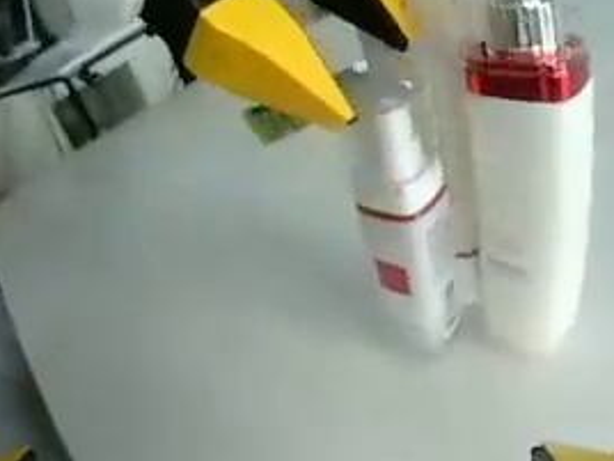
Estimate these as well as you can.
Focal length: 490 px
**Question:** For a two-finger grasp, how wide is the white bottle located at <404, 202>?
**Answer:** around 3.2 cm

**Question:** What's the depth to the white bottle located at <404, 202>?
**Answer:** around 15.9 cm

